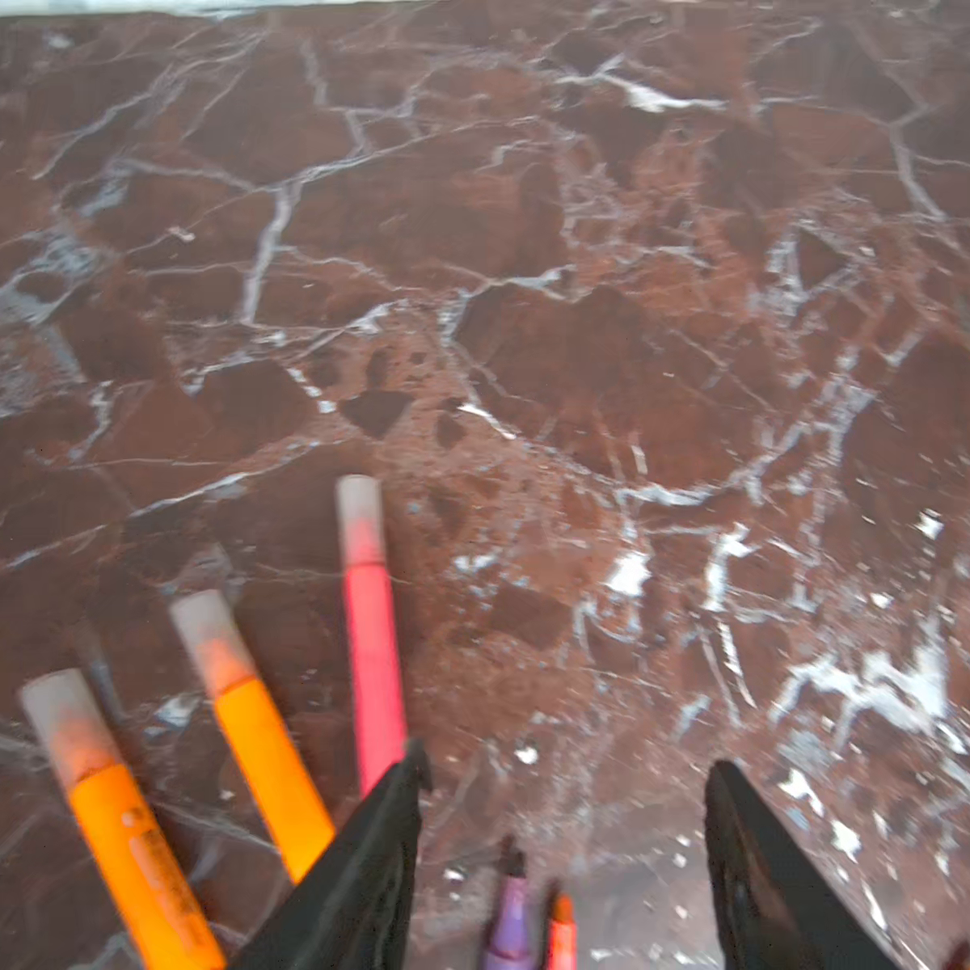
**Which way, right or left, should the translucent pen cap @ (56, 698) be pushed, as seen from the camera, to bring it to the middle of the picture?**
Right.

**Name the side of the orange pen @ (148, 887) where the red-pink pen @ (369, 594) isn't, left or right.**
Left.

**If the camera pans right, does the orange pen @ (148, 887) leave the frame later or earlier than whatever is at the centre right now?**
Earlier.

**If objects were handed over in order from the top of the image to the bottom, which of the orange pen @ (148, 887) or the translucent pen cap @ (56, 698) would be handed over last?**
The orange pen.

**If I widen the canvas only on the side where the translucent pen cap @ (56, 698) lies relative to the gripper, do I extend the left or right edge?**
Left.

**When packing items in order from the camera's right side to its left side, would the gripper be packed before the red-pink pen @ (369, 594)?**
Yes.

